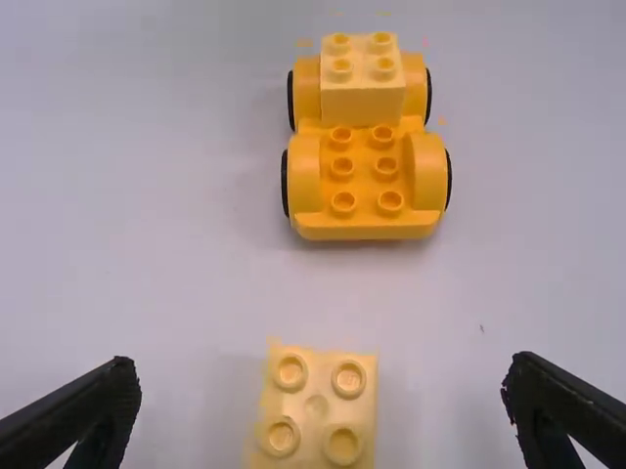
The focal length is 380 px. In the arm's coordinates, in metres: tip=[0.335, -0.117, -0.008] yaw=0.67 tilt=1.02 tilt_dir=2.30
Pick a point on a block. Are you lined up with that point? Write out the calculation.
Block: pixel (316, 424)
Where the gripper would land if lowered vertically: (326, 384)
Gap right in the picture ≈ -0.002 m
Gap up in the picture ≈ -0.010 m
Picture right, in the arm's axes = (cos(yaw), sin(yaw)) = (cos(0.67), sin(0.67)) = (0.784, 0.621)
Picture up, in the arm's axes = (-sin(yaw), cos(yaw)) = (-0.621, 0.784)
Move = gap right * picture right + gap up * picture up = -0.002 * (0.784, 0.621) + (-0.010) * (-0.621, 0.784) = (0.005, -0.009) m
Goal = tip + move = (0.335, -0.117) + (0.005, -0.009) = (0.340, -0.126) m
Length of the move = sqrt(0.005^2 + (-0.009)^2) = 0.010 m
Lined up (within 0.02 m)? 0.010 < 0.02, so yes
